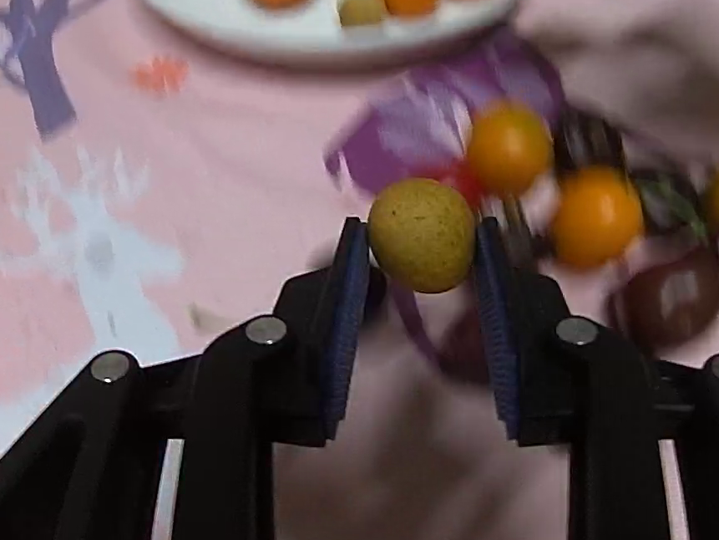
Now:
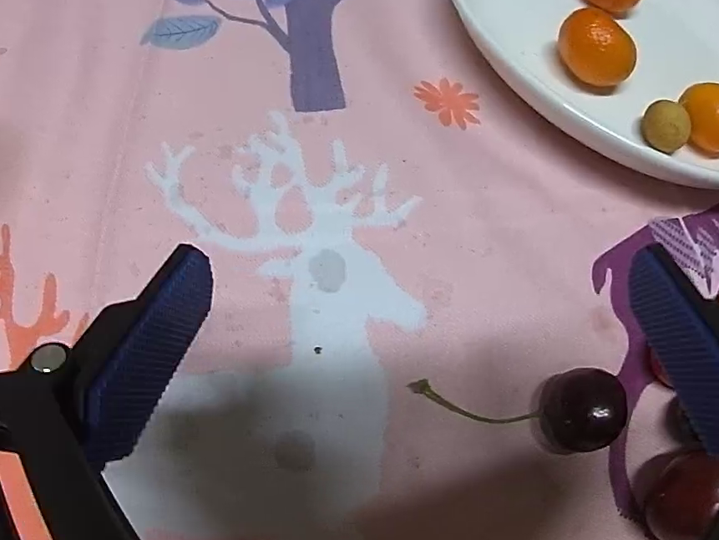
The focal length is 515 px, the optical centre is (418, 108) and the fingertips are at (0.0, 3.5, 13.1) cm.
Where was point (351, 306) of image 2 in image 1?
[124, 272]
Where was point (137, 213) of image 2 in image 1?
out of view
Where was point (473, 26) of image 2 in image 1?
[159, 6]
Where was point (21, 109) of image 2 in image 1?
out of view
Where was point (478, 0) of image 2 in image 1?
out of view
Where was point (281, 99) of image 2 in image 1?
[31, 133]
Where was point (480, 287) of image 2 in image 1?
[224, 213]
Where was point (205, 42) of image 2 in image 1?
out of view
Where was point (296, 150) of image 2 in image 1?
[49, 167]
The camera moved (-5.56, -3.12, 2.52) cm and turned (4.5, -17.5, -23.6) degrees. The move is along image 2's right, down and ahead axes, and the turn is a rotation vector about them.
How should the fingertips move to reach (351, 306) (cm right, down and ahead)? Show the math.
In image 1: (124, 272)
Lens distortion: too large to triangulate
Depth by eye ≈ 17.1 cm
Right of the camera ≈ -2.4 cm
Down from the camera ≈ 7.0 cm
From the fingertips = (right, down, depth) - fingertips = (-2.4, 7.0, 17.1) - (0.0, 3.5, 13.1) = (-2.4, 3.5, 4.0) cm
Between the fingers? no
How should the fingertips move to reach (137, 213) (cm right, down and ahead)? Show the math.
In image 1: out of view, so can't triangulate
Depth by eye ≈ 17.5 cm
Right of the camera ≈ -10.9 cm
Down from the camera ≈ 4.1 cm
From the fingertips = (right, down, depth) - fingertips = (-10.9, 4.1, 17.5) - (0.0, 3.5, 13.1) = (-10.9, 0.6, 4.4) cm
Between the fingers? no
